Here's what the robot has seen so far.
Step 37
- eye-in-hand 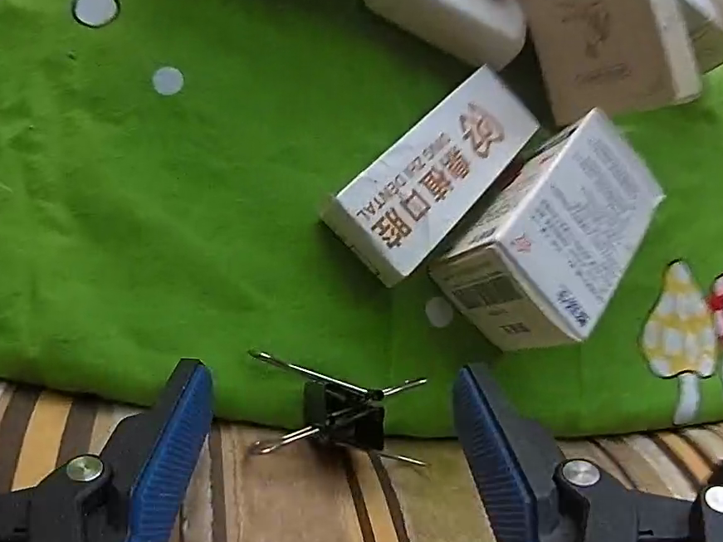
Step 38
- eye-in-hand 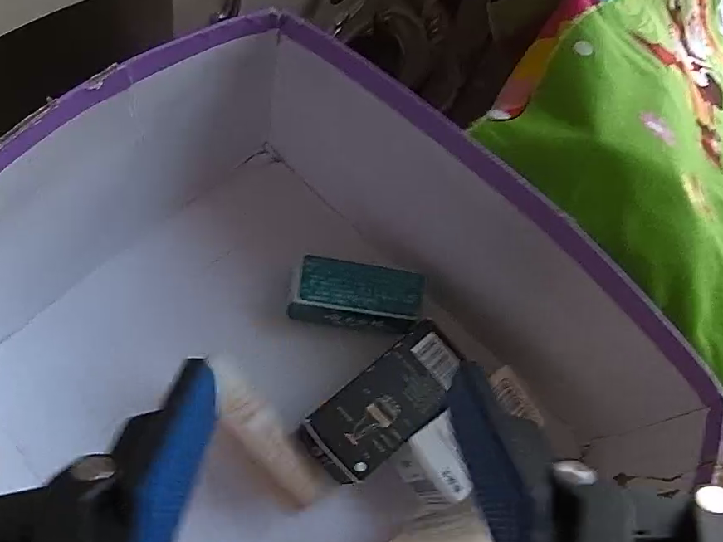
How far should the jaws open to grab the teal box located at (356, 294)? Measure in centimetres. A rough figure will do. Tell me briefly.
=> About 3 cm, judging by the image.
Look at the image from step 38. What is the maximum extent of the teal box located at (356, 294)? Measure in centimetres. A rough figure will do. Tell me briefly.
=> Somewhere around 7 cm.
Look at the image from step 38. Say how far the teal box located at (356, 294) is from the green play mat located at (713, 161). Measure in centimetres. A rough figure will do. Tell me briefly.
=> I get 25 cm.
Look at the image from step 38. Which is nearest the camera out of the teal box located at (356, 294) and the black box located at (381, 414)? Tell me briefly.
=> The black box is nearer.
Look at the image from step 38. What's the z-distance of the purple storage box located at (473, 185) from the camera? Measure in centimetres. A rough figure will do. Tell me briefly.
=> The camera is 23 cm from the purple storage box located at (473, 185).
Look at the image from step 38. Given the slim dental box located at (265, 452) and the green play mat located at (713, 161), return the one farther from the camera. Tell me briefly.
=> That's the green play mat.
